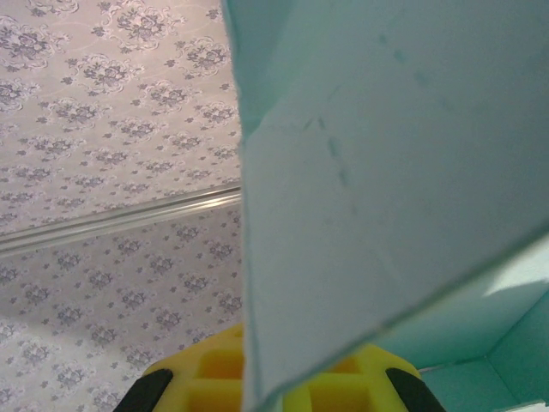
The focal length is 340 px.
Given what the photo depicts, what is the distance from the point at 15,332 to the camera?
66.2 cm

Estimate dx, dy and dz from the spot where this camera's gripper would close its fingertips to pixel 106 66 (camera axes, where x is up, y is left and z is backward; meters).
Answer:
(0.210, 0.212, -0.321)

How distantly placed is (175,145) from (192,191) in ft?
0.588

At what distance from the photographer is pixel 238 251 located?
2.406 ft

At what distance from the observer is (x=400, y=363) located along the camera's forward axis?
0.064m

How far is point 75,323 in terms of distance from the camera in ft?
2.198

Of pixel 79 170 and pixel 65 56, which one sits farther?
pixel 79 170

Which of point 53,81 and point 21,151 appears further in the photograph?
point 21,151

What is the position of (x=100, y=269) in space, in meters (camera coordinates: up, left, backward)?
(-0.135, 0.375, -0.714)

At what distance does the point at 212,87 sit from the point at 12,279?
60.8cm

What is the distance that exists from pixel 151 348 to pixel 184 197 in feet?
1.034

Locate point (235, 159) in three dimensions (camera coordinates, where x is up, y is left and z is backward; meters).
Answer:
(0.095, 0.081, -0.679)

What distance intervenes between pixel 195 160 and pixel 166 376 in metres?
0.615

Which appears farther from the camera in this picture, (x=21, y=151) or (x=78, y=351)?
(x=78, y=351)

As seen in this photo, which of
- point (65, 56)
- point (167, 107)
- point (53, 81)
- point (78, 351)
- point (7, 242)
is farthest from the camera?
point (7, 242)

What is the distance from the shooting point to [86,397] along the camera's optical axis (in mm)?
617

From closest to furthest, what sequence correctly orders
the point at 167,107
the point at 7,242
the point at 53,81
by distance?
1. the point at 53,81
2. the point at 167,107
3. the point at 7,242

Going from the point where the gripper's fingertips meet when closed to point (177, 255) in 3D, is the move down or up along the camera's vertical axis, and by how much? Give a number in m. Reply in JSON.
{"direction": "down", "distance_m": 0.071}

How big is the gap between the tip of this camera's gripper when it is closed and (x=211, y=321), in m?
0.627

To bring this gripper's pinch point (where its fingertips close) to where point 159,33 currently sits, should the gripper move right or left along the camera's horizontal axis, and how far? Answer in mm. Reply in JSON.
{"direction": "left", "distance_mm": 138}

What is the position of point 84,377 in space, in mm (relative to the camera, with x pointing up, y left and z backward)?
(-325, 364, -631)

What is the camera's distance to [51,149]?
1.707 ft

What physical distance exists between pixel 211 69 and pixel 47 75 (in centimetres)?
20.0

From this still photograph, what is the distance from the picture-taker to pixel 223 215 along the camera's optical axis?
76.7 cm

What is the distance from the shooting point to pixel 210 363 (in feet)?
0.231

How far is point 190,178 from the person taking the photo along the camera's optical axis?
2.293ft

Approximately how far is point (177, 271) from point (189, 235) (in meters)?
0.083
